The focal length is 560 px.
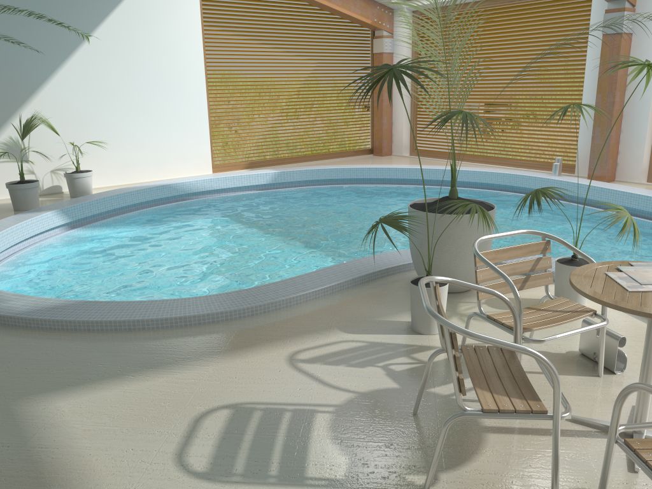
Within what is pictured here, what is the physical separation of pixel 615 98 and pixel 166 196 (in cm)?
704

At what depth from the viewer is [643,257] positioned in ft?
19.5

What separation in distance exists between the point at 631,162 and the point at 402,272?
579 centimetres

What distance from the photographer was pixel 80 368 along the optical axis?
327 centimetres

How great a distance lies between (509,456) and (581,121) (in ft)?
26.5

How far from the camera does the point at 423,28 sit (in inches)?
140

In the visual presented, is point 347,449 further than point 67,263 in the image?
No

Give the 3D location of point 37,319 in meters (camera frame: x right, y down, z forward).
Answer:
(-1.94, 0.50, 3.80)

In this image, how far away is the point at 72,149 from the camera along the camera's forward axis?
808 centimetres

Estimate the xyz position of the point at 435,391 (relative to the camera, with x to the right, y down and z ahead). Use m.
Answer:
(0.57, 0.77, 2.95)

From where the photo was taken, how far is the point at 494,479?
2290mm

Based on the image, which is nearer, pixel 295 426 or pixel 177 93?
pixel 295 426

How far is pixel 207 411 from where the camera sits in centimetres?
281

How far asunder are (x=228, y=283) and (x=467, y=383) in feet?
9.71

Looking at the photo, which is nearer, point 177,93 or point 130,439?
point 130,439

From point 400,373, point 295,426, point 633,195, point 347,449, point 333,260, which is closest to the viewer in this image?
point 347,449

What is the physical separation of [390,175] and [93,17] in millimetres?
5522

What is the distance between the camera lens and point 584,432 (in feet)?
8.46

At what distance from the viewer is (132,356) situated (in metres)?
3.41

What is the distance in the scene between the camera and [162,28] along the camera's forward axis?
932 centimetres

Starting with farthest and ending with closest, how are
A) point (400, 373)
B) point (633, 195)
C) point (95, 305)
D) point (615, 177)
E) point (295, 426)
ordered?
1. point (615, 177)
2. point (633, 195)
3. point (95, 305)
4. point (400, 373)
5. point (295, 426)

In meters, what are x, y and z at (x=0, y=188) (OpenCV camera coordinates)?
(-4.80, -0.83, 8.34)

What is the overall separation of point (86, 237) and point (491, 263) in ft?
19.2
